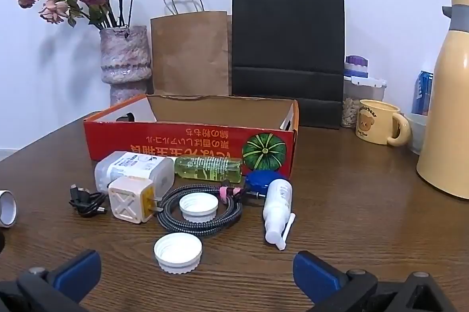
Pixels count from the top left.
Tell me if the white cap at (178, 252) is wider than 3.8 inches.
Answer:
No.
depth from camera for the green bottle
Roughly is fine.
Answer:
15 inches.
Depth of the white cap at (178, 252) from the viewer? Roughly is fine.
Answer:
10 inches.
